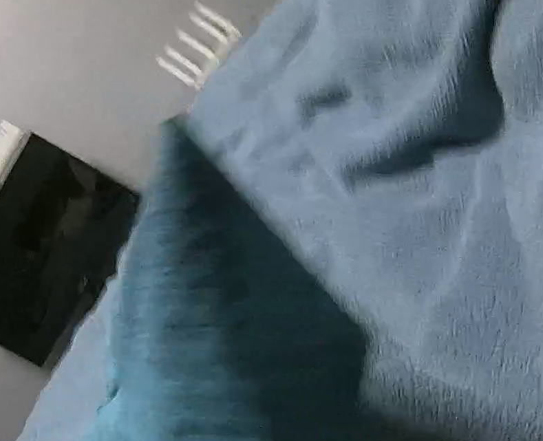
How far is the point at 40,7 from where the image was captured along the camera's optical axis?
1869 mm

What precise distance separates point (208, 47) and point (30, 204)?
963mm

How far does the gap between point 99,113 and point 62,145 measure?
0.660 ft

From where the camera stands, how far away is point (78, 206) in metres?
1.919

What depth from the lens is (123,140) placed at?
2.032m

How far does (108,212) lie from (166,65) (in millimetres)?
651

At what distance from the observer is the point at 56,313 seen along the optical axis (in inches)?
77.55

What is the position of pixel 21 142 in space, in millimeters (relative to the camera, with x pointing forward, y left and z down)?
(1883, 980, -357)

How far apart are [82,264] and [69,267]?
0.184 ft

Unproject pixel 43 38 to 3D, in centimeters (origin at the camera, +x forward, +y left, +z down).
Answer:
(189.5, 89.7, -80.7)

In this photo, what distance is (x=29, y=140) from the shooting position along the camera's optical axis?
72.87 inches

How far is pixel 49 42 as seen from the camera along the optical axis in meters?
1.903

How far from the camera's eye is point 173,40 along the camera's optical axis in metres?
2.009

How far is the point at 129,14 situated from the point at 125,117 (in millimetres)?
449

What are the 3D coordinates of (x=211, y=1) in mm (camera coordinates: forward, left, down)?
(2010, 214, -936)

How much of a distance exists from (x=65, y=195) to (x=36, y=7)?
0.834 metres

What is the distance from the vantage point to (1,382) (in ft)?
6.880

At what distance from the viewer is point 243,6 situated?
203.9 centimetres
